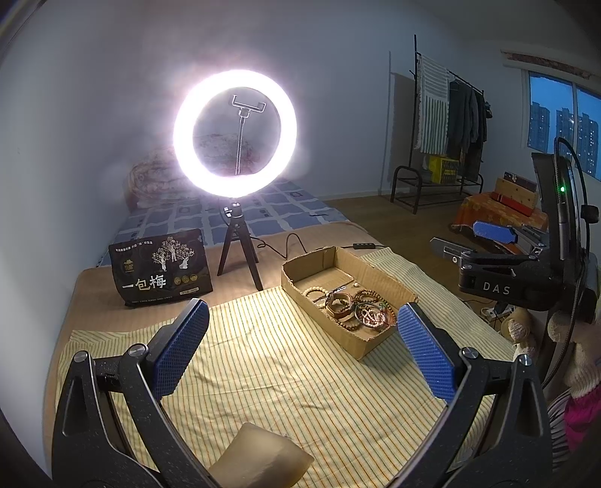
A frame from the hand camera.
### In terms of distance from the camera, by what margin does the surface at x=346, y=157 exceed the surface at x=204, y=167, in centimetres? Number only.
157.6

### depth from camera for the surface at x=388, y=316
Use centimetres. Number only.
42.3

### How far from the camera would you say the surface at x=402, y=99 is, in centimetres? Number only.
188.3

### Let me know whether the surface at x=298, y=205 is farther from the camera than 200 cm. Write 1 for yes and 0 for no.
0

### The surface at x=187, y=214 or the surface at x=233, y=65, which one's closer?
surface at x=187, y=214

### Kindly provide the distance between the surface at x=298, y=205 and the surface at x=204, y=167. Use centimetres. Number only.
68.4

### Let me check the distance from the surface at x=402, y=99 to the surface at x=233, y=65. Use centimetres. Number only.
165.2

